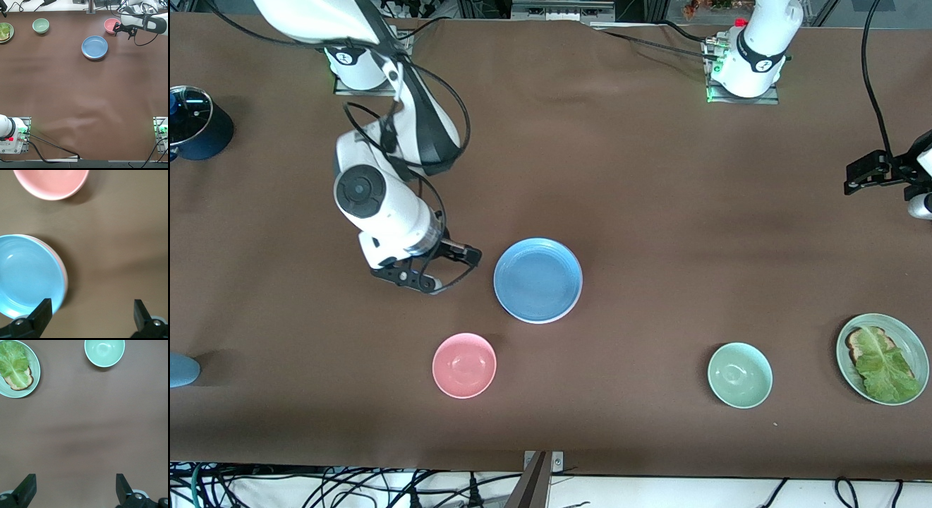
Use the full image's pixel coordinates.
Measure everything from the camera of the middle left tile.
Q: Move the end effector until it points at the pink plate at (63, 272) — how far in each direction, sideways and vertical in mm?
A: 70 mm left and 2 mm up
